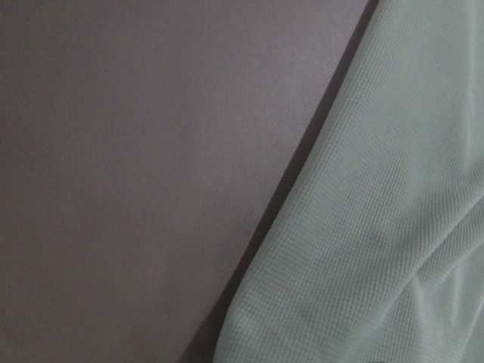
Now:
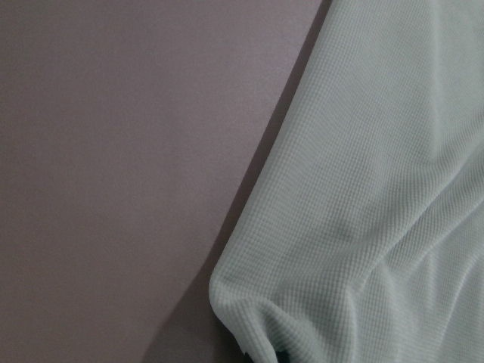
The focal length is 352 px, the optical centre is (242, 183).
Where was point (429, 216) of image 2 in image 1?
[458, 231]
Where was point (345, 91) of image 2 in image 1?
[382, 101]
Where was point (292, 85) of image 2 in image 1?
[332, 94]
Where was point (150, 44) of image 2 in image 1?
[200, 47]
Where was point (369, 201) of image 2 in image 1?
[401, 212]
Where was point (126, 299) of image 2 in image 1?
[165, 295]
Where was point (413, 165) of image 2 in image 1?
[445, 179]
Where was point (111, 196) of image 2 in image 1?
[156, 193]
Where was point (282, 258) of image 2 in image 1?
[315, 264]
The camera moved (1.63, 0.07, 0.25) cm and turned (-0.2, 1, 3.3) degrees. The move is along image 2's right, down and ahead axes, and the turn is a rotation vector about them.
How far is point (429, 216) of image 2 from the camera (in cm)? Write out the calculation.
In image 1: (458, 231)
Lens distortion: small
Without the rotation = (458, 231) rotated by (0.2, -1, -3.3) degrees = (452, 217)
Disparity in x = 452 − 429 = 23 px
Pixels from centre = 452 − 242 = 210 px
Depth = (focal length × move right − pixels from centre × move ahead) ÷ disparity = (352 × 1.63 − 210 × 0.25) ÷ 23 = (573.76 − 52.5) ÷ 23 = 521.26 ÷ 23 = 22.7 cm
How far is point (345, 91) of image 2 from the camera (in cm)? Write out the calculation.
In image 1: (382, 101)
Lens distortion: small
Without the rotation = (382, 101) rotated by (0.2, -1, -3.3) degrees = (370, 93)
Disparity in x = 370 − 345 = 25 px
Pixels from centre = 370 − 242 = 128 px
Depth = (focal length × move right − pixels from centre × move ahead) ÷ disparity = (352 × 1.63 − 128 × 0.25) ÷ 25 = (573.76 − 32) ÷ 25 = 541.76 ÷ 25 = 21.7 cm
